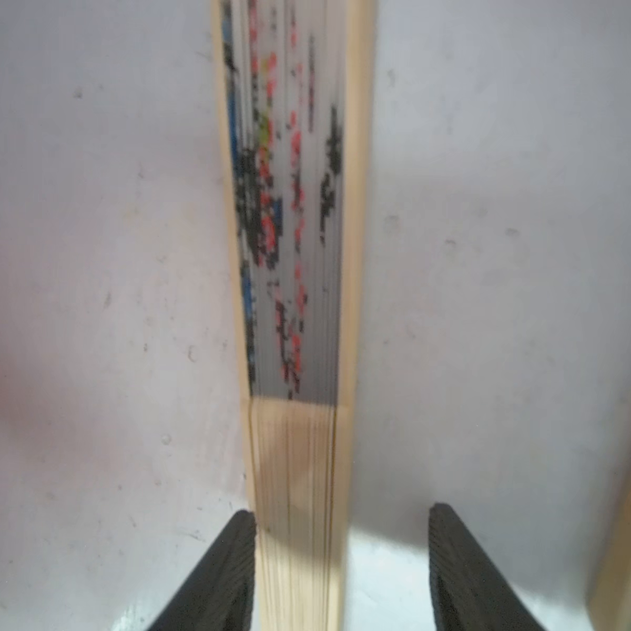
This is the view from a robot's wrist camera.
In the wrist camera image, what side-to-side and up-down translation aligns the tool tip with the fan @ (298, 464)? In millimetres, please. Return JSON. Count right and up as positive.
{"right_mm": -2, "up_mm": 10}
Forward distance along the gripper's pointing direction, fingertips to the fan @ (298, 464)? In millimetres, please. Return JSON.
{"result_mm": 10}
